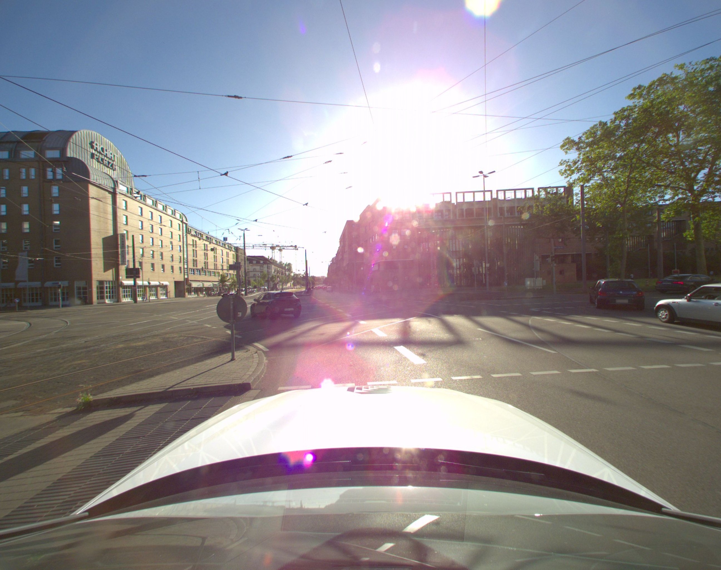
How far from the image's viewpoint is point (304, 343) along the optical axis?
745 cm

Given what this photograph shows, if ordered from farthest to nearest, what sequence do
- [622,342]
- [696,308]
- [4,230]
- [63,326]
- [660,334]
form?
[4,230]
[63,326]
[696,308]
[660,334]
[622,342]

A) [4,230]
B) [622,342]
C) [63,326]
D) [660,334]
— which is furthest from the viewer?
[4,230]

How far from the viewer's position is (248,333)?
387 inches

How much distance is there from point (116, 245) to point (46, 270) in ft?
30.9

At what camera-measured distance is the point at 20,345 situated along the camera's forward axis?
9.26 meters

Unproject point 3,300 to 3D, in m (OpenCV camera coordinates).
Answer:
(-57.01, 2.71, 42.49)

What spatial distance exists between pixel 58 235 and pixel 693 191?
79.6 m

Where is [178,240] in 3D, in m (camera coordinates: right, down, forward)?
(-48.29, -10.90, 69.86)

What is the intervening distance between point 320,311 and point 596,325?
13.3m

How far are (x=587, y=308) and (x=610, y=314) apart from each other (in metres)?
2.44

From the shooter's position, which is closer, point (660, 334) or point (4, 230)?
point (660, 334)

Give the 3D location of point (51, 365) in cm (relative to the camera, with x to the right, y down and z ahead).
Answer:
(-735, 190, 631)

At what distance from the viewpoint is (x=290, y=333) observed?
9512 mm

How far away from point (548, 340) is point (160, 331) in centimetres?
1390

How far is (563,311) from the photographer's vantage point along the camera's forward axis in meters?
12.5

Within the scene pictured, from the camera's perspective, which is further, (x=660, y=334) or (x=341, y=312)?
(x=341, y=312)

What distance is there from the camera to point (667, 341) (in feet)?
21.6

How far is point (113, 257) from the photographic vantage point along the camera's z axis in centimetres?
4736

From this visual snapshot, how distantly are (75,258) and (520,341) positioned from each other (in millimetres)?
61459

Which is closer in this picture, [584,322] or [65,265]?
[584,322]

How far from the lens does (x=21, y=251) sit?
42.2m

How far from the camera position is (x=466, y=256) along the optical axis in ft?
175
